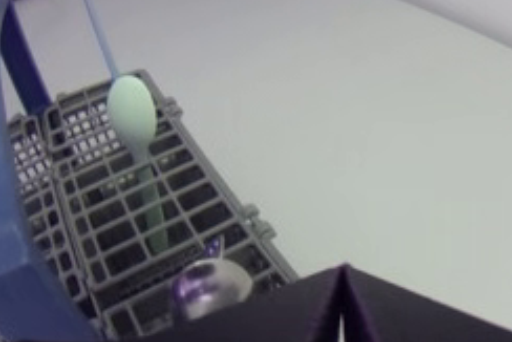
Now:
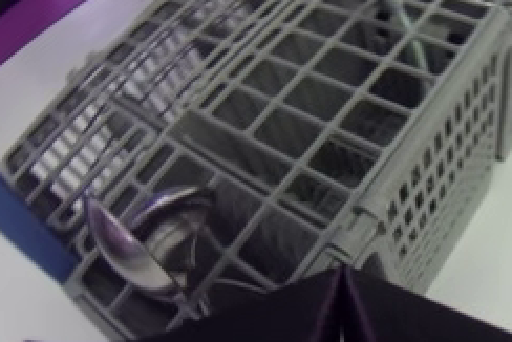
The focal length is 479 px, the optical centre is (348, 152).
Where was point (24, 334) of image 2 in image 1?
out of view
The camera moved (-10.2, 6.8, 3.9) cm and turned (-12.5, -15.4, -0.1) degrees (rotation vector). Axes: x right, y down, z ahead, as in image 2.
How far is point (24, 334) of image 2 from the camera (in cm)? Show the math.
Match in image 1: out of view, so can't triangulate
Depth by eye ≈ 24.8 cm
